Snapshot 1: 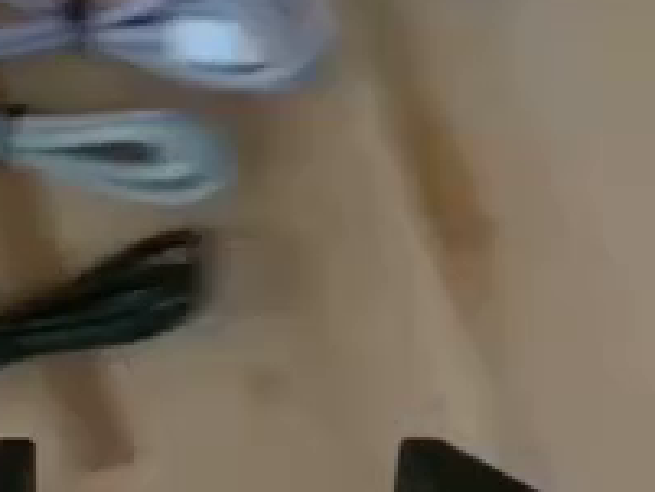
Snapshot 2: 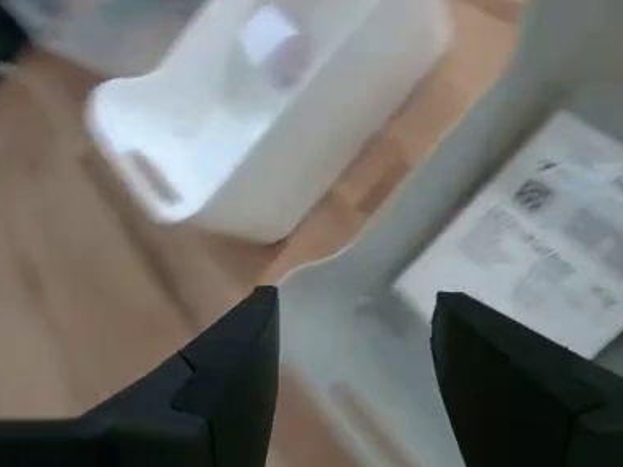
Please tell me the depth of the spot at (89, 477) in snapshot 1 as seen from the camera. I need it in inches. 11.2
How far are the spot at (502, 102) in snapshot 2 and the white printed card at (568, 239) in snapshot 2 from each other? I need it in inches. 2.6
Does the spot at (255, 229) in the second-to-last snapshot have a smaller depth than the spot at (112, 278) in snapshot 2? yes
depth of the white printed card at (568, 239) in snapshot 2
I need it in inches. 9.1
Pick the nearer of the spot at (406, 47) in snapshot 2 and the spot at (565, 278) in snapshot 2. spot at (565, 278) in snapshot 2
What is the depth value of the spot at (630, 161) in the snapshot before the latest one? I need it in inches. 10.9
